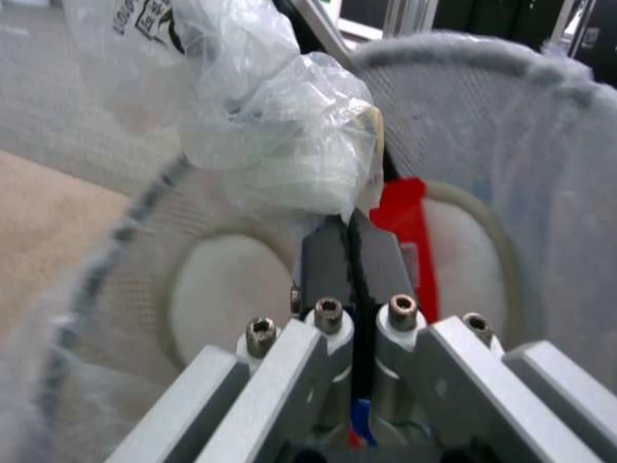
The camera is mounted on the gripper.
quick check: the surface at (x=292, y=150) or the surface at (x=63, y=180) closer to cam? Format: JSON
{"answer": "surface at (x=292, y=150)"}
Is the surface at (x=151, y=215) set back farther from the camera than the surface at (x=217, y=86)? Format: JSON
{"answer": true}
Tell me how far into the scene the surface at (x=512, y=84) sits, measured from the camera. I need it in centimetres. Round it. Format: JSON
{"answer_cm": 16}
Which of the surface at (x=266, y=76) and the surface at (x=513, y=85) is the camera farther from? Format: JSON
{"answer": "surface at (x=513, y=85)"}
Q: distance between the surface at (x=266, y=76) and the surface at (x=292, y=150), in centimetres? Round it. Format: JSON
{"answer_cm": 2}
